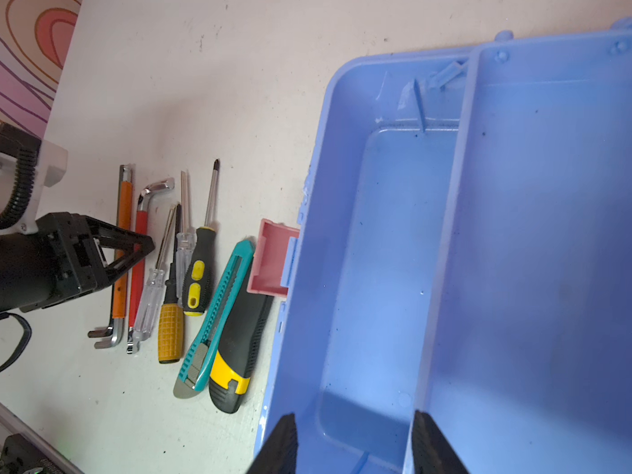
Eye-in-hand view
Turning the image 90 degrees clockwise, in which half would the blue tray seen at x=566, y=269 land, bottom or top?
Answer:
bottom
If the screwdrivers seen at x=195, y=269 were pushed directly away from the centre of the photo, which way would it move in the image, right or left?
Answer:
left
